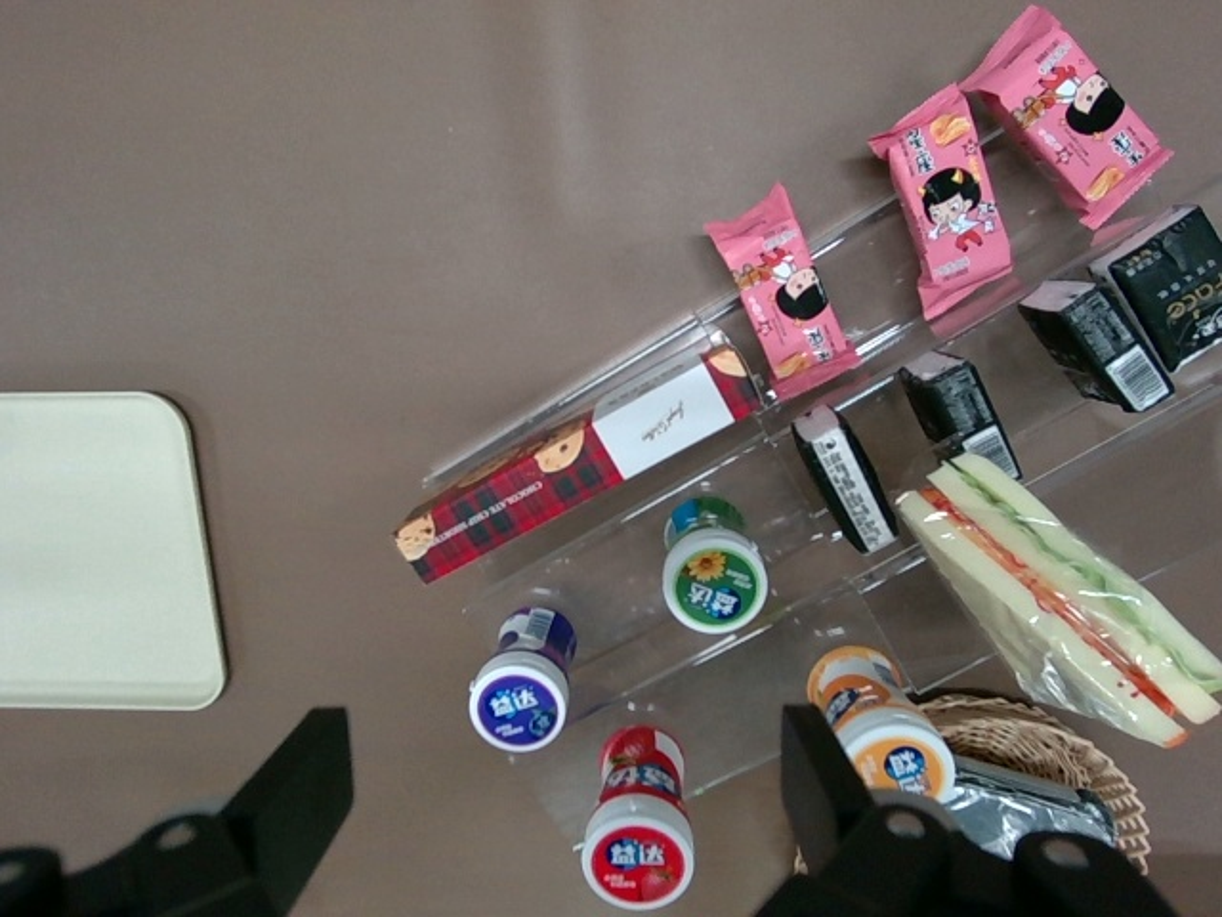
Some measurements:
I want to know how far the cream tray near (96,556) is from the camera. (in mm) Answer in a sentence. Along the camera's viewing axis, the cream tray near (96,556) is 589 millimeters out.
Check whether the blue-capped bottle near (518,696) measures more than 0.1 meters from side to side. No
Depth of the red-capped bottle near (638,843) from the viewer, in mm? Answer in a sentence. The red-capped bottle near (638,843) is at a depth of 353 millimeters.
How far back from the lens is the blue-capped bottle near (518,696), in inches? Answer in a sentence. From where the picture was taken, the blue-capped bottle near (518,696) is about 16.0 inches away.
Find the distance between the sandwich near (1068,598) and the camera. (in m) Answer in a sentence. From the viewpoint of this photo, the sandwich near (1068,598) is 0.331 meters away.
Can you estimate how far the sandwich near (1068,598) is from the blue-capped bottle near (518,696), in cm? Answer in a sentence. The real-world distance between the blue-capped bottle near (518,696) and the sandwich near (1068,598) is approximately 27.9 centimeters.
